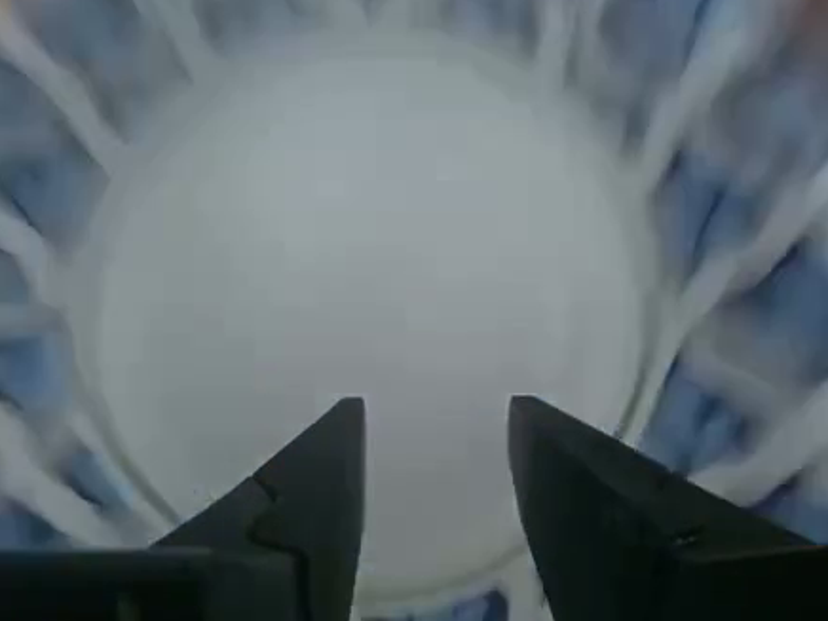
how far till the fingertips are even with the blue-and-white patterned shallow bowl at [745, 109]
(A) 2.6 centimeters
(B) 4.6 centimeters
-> B
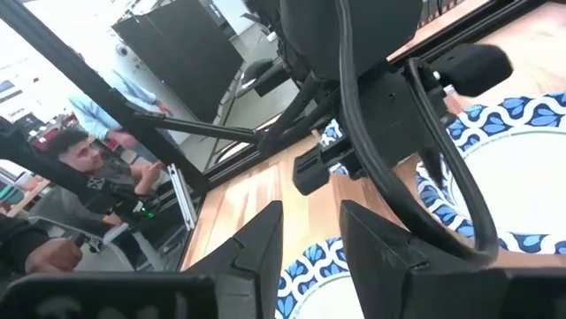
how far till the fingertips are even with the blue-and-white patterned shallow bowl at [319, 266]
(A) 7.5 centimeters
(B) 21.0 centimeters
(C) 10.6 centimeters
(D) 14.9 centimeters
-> D
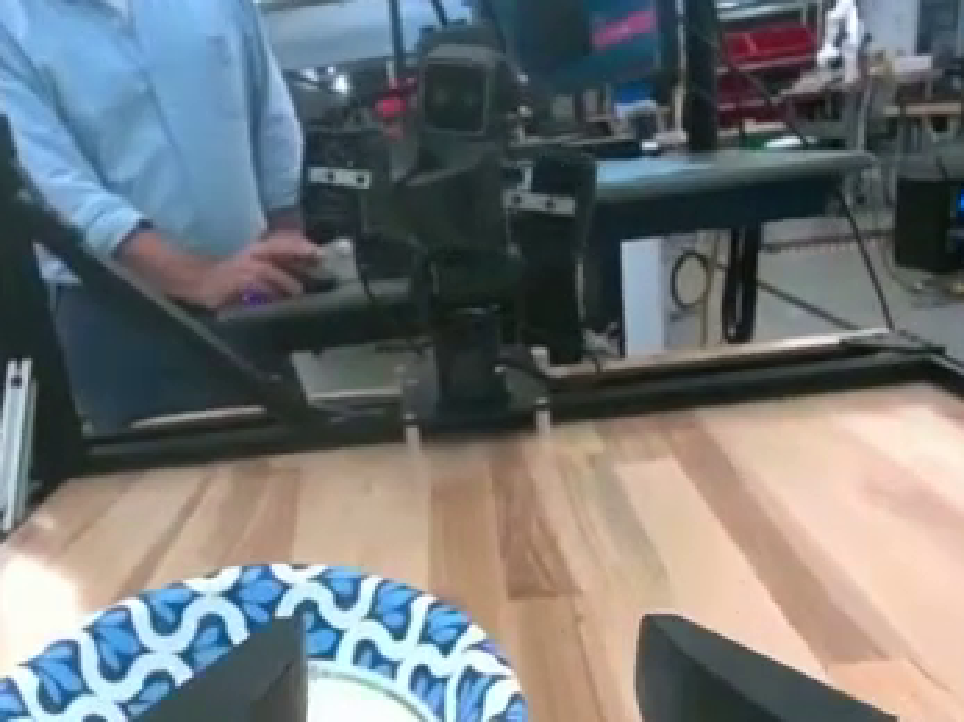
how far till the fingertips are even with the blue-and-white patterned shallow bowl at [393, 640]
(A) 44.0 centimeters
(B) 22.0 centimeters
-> B
